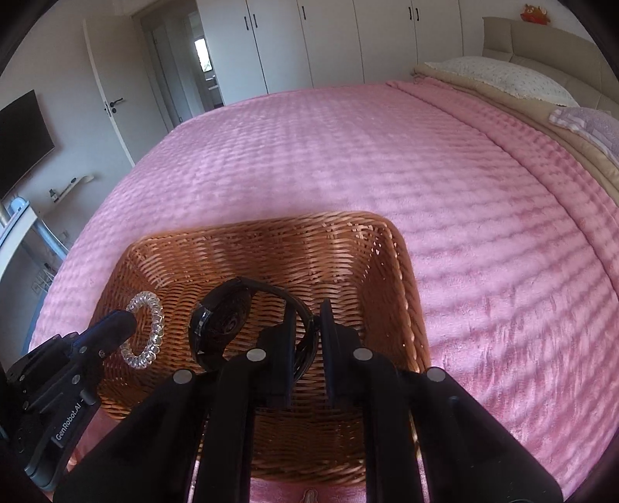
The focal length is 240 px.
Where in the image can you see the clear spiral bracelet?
(156, 330)

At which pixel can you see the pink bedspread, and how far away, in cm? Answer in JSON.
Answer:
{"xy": [425, 174], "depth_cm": 33.4}

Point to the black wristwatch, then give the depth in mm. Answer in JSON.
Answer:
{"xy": [220, 313], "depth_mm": 113}

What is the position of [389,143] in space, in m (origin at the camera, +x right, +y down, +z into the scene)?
(0.160, -0.213, 0.420)

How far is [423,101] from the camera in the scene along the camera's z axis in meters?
0.677

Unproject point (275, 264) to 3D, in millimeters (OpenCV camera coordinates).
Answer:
(-31, 12, 224)

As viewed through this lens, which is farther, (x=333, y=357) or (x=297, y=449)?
(x=297, y=449)

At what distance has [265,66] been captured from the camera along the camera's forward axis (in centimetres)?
138.2

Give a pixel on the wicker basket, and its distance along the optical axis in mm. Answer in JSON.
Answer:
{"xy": [387, 271], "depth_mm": 168}

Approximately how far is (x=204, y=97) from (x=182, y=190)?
149.83 inches

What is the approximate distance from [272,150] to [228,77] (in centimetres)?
156.8

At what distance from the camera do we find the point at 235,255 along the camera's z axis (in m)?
0.225

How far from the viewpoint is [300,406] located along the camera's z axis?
15.0cm

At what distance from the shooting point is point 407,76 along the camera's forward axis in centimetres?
143.8

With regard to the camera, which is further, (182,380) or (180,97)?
(180,97)

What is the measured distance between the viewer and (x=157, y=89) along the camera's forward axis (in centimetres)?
187.2

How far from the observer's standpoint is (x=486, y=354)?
15.1cm

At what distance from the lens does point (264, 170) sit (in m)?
0.400

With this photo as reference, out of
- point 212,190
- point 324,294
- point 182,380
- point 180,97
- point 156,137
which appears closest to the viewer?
point 182,380

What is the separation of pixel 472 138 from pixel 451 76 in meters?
0.642

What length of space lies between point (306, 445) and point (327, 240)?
16.5 cm
